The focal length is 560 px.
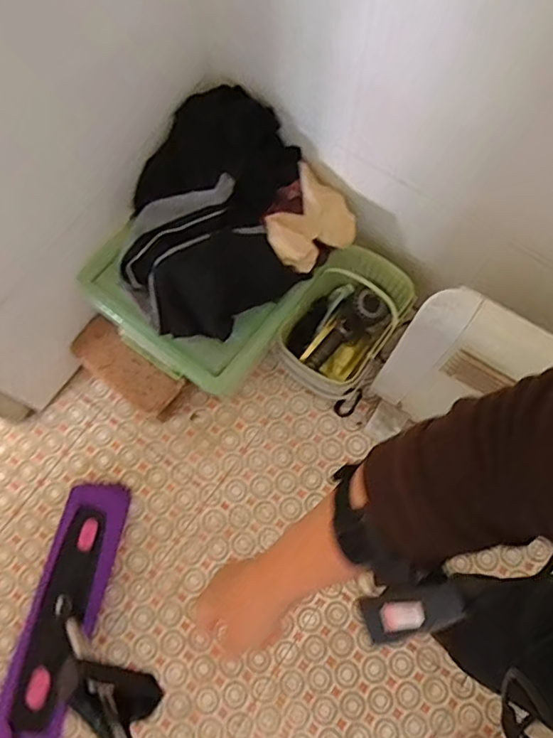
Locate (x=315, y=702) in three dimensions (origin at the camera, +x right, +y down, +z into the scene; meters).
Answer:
(0.076, 0.653, 1.087)

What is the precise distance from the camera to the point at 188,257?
0.943 meters

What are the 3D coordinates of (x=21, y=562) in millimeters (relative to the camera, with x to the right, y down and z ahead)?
(-529, 402, 1153)

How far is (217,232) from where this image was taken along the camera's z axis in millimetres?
966

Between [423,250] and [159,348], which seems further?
[423,250]

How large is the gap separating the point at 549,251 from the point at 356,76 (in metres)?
0.435

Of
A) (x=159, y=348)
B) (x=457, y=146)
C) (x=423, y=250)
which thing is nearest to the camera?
(x=457, y=146)

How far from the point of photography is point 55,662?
1010 mm

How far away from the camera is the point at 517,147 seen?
83.3 centimetres

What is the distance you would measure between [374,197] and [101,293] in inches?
21.30

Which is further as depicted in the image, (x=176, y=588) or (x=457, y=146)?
(x=176, y=588)

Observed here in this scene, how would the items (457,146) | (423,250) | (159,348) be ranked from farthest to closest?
(423,250) → (159,348) → (457,146)

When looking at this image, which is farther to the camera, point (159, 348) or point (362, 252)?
point (362, 252)

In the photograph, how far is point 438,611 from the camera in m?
0.321

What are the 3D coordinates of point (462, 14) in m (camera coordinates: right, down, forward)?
(0.232, -0.441, 0.692)

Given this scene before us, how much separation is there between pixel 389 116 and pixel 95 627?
1089 millimetres

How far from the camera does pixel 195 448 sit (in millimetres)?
1222

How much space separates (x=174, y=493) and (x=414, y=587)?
0.929m

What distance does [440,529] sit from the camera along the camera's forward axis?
0.990 ft

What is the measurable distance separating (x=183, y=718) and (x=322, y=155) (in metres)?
1.118

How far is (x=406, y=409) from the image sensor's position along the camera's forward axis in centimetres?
115.7

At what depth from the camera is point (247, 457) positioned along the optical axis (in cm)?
122.2

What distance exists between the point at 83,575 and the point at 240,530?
1.058ft
